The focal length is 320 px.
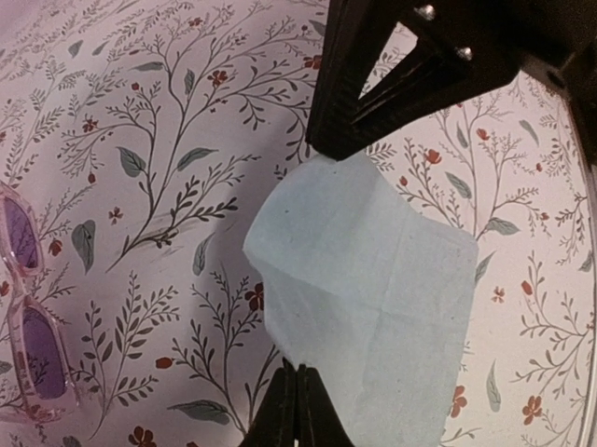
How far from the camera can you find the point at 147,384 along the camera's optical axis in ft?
0.457

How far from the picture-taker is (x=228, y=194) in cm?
18.2

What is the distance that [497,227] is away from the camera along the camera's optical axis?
0.590ft

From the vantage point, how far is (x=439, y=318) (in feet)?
0.517

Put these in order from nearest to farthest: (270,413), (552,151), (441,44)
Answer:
(270,413), (441,44), (552,151)

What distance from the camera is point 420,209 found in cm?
18.2

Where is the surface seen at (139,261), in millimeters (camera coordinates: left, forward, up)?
(89, 165, -24)

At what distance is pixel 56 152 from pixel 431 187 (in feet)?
0.886

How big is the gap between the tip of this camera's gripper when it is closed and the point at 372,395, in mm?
58

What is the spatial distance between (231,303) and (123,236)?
0.254 ft

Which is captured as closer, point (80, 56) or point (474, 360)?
point (474, 360)

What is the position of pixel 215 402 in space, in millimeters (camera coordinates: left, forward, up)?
(41, 138, -92)

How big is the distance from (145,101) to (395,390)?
0.820 feet

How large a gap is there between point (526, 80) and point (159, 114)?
34.0 cm

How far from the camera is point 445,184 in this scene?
19.0cm

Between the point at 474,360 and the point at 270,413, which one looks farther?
the point at 474,360

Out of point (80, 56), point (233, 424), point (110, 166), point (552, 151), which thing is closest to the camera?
point (233, 424)

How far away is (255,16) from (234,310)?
0.835ft

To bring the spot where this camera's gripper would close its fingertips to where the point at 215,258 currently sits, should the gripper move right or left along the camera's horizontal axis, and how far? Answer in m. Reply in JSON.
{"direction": "left", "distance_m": 0.044}

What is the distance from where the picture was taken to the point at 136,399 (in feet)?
0.444

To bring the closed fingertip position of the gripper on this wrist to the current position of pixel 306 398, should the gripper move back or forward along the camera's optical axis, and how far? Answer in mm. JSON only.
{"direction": "back", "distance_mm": 21}

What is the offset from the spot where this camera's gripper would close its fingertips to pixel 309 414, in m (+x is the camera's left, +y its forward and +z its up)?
(-0.003, -0.028, 0.005)

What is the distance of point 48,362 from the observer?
0.450 ft

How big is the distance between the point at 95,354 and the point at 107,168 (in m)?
0.120

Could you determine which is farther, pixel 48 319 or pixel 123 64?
pixel 123 64

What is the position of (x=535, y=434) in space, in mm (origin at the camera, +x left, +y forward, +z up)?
(-151, 128, -135)

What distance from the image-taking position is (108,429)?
0.416 feet
